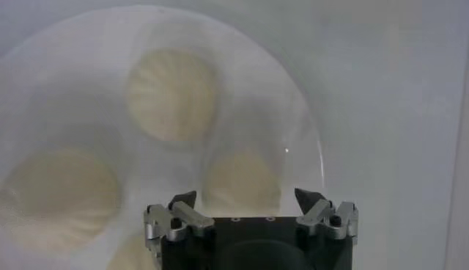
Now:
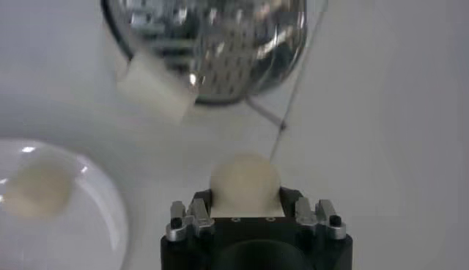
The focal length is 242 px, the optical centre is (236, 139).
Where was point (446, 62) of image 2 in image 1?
out of view
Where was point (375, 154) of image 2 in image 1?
out of view
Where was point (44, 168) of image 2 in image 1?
[161, 75]
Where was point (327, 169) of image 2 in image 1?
out of view
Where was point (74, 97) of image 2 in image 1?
out of view
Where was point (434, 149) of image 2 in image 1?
out of view
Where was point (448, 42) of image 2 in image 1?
out of view
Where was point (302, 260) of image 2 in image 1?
on the gripper
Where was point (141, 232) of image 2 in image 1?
[318, 158]
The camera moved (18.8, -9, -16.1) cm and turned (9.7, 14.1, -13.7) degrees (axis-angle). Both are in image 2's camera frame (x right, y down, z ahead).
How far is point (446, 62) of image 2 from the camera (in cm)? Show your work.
In image 1: out of view, so can't triangulate
Estimated depth ≈ 47.5 cm
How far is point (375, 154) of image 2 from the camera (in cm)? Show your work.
In image 1: out of view, so can't triangulate
Estimated depth ≈ 46.5 cm
